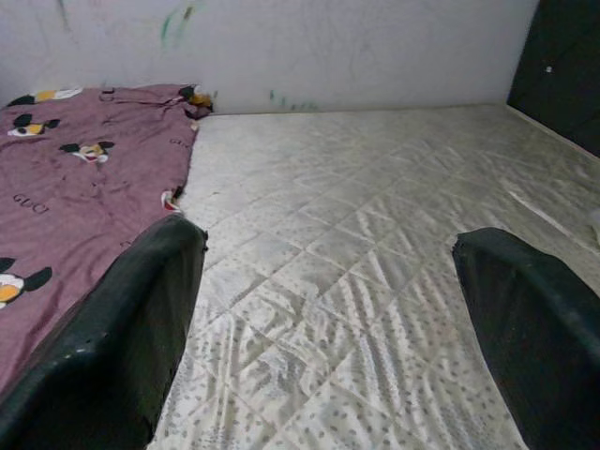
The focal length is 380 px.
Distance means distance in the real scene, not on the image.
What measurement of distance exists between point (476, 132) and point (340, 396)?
0.975 meters

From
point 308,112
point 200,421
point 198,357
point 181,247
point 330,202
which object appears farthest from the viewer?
point 308,112

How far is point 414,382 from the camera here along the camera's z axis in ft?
1.640

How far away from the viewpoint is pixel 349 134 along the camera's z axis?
3.790ft

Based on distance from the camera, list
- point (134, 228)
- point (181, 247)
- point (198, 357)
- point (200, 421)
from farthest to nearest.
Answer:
point (134, 228) → point (198, 357) → point (200, 421) → point (181, 247)

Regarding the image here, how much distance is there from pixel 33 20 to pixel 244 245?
96.6 centimetres

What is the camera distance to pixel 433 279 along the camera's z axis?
657 mm

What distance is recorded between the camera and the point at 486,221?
79.7 centimetres

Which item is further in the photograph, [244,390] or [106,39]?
[106,39]

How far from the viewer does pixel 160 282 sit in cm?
7.2

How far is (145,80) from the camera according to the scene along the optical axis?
1212 millimetres

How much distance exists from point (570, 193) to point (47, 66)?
147.7 cm

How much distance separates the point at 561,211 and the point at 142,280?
97.2 cm

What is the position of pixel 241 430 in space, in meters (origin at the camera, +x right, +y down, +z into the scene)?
(-0.069, 0.247, 0.452)

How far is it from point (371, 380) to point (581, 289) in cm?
48.1

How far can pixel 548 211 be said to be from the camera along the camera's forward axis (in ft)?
2.731

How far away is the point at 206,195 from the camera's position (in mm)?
869

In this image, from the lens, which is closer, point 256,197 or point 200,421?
point 200,421

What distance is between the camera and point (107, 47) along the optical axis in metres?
1.149

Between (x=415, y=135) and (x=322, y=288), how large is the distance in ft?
2.307

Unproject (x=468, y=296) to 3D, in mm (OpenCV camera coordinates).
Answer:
(44, 19, 99)

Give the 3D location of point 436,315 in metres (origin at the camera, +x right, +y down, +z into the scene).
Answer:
(0.212, 0.146, 0.593)

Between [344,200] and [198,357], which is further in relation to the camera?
[344,200]
